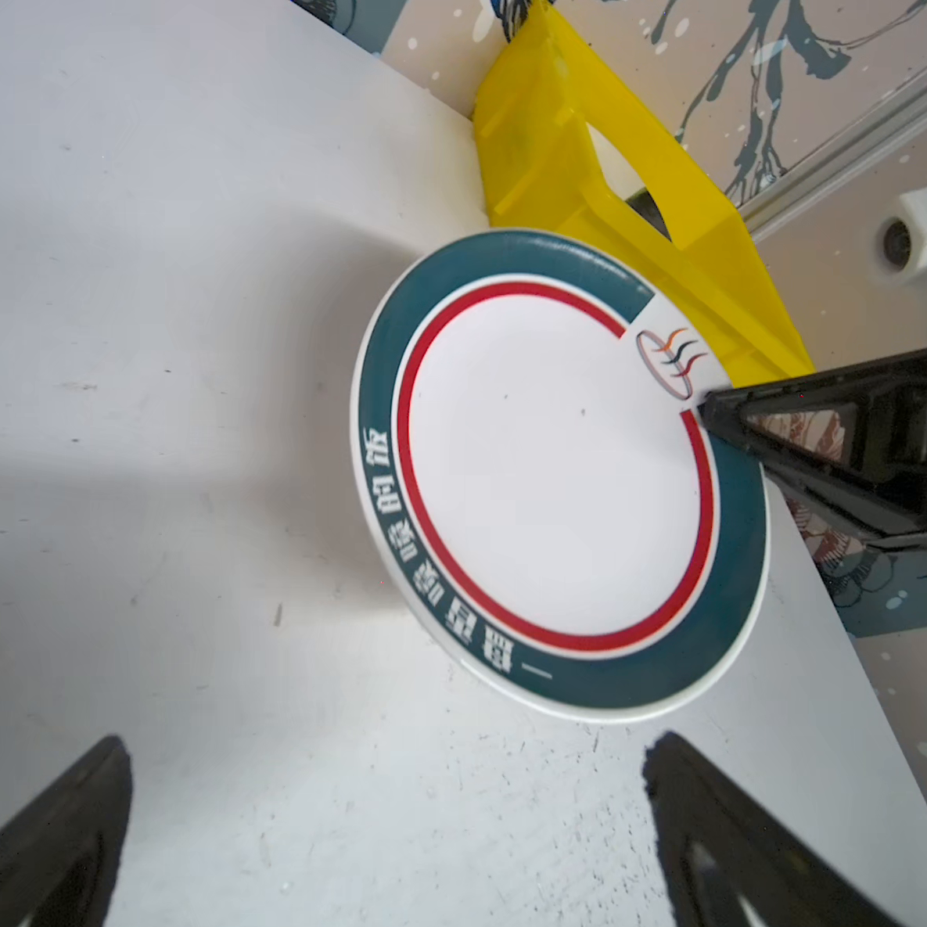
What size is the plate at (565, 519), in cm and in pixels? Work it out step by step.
True size ~ 17.6 cm
Opposite edges: (471, 237), (643, 717)
Size in pixels = sqrt((643 - 471)**2 + (717 - 237)**2) = 510 px
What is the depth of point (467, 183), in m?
0.453
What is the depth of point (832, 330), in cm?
65.7
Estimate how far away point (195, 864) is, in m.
0.156
